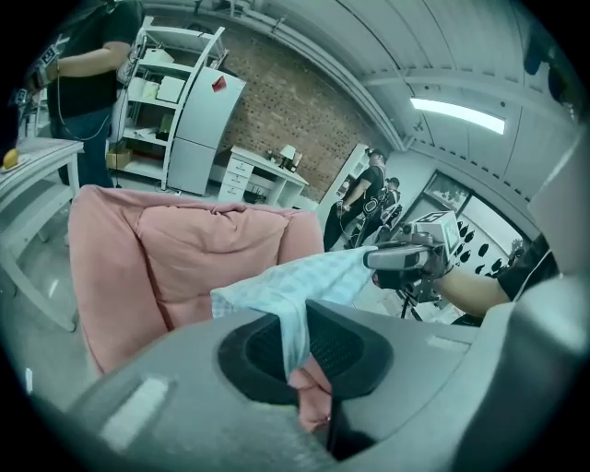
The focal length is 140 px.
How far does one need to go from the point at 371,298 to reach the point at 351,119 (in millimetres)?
3106

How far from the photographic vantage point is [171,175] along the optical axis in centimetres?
131.0

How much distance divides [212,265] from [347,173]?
2.88 m

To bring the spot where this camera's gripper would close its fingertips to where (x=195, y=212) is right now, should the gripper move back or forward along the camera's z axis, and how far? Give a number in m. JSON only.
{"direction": "forward", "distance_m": 0.136}

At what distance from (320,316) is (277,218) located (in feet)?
1.16

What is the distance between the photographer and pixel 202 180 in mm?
1524

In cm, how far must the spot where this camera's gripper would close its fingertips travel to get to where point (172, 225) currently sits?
26.1

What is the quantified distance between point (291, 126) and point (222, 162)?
1.25 metres

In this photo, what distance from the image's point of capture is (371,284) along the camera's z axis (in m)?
2.08

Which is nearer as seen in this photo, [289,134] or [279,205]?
[289,134]

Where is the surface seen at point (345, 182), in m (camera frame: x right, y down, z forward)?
(0.987, -0.965, 2.686)

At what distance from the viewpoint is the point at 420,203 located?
96.97 inches

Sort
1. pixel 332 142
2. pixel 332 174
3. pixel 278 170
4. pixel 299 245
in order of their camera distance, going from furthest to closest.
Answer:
pixel 332 174, pixel 332 142, pixel 278 170, pixel 299 245

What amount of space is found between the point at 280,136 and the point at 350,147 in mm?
1451

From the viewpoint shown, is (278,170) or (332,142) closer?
(278,170)

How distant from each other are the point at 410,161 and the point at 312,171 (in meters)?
2.34

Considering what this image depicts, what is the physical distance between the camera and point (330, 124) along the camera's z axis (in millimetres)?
2101

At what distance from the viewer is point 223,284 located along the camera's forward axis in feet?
1.07

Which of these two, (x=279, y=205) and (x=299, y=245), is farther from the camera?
(x=279, y=205)

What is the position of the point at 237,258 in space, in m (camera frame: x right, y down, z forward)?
(-0.147, 0.070, 0.324)

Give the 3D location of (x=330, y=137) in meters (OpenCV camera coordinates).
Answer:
(0.618, -1.702, 2.258)

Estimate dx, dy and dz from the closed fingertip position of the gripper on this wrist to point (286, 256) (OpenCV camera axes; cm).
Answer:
(-4.3, 3.4, 33.9)

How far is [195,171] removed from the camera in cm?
142.5

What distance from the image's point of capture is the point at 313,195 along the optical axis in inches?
116.54

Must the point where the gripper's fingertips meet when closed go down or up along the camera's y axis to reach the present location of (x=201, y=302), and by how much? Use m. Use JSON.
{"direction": "down", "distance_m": 0.136}

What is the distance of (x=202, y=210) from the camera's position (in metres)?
0.26

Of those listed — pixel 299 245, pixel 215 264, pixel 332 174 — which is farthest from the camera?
pixel 332 174
